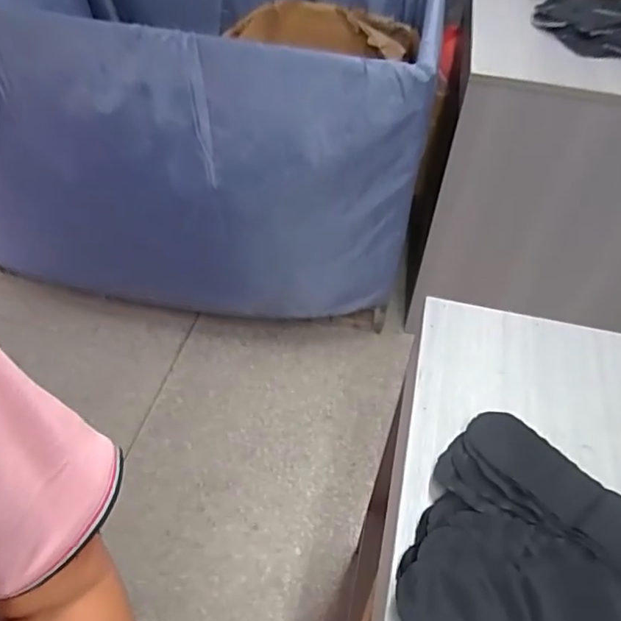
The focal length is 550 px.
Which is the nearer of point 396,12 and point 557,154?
point 557,154

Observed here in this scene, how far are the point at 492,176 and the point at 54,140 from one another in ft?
3.353

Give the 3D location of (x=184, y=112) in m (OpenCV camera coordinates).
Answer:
(-0.254, -0.392, 1.183)

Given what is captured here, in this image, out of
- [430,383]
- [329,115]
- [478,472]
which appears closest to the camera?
[478,472]

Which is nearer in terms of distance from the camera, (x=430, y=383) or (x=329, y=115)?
(x=430, y=383)

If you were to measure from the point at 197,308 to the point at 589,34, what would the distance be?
112.9 cm

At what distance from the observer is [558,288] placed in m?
1.481

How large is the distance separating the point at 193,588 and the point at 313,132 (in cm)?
96.3

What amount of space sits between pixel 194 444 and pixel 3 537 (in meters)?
1.081

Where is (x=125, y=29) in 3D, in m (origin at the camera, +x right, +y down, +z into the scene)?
(-0.365, -0.548, 1.182)

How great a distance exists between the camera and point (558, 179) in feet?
4.262

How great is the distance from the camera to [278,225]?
1323mm

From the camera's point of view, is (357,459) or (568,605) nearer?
(568,605)

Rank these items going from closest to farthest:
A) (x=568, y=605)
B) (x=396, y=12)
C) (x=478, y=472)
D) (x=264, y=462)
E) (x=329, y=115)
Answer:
1. (x=568, y=605)
2. (x=478, y=472)
3. (x=329, y=115)
4. (x=264, y=462)
5. (x=396, y=12)

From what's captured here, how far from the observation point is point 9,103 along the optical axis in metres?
1.295

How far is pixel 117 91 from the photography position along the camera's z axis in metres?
1.177

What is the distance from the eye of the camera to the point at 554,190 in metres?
1.320

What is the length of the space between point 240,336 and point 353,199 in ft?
1.657

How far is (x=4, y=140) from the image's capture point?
1376 millimetres

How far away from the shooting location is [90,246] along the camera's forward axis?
1.516 metres

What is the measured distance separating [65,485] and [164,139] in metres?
1.055

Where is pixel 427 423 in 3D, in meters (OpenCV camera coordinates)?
(0.117, 0.114, 0.534)

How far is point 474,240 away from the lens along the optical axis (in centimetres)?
147.5
